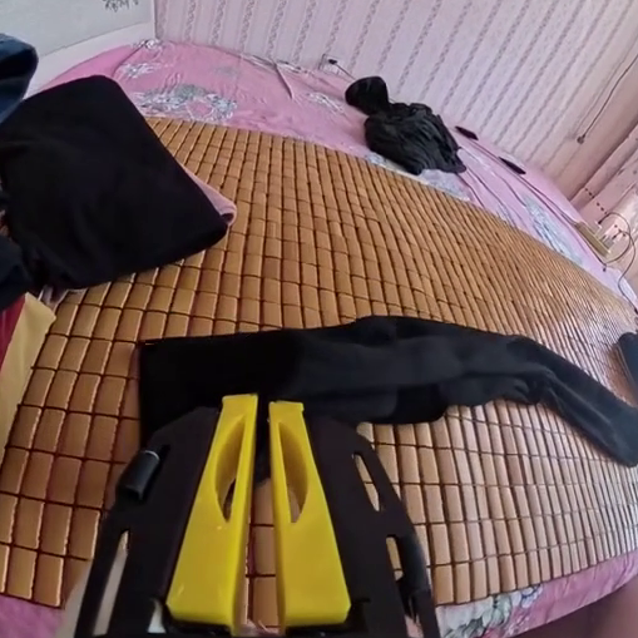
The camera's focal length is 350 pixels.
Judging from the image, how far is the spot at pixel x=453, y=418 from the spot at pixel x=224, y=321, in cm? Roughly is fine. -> ~30cm
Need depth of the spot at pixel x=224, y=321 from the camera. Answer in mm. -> ~394mm
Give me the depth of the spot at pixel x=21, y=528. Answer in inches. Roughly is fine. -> ~7in
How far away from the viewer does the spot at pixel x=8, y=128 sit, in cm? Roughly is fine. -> ~34cm
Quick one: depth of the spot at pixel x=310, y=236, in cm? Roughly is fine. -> ~56cm
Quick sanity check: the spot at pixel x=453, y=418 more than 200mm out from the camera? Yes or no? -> yes
